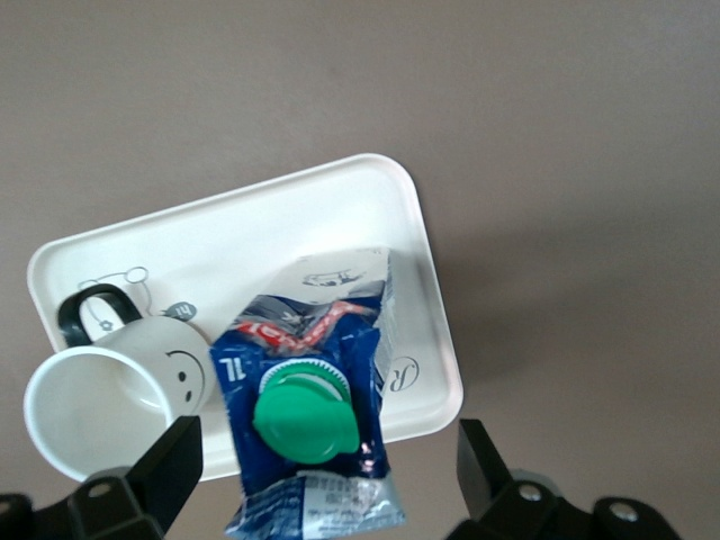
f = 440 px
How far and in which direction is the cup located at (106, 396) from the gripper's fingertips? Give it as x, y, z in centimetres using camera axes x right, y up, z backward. -18.5, -3.6, -16.6
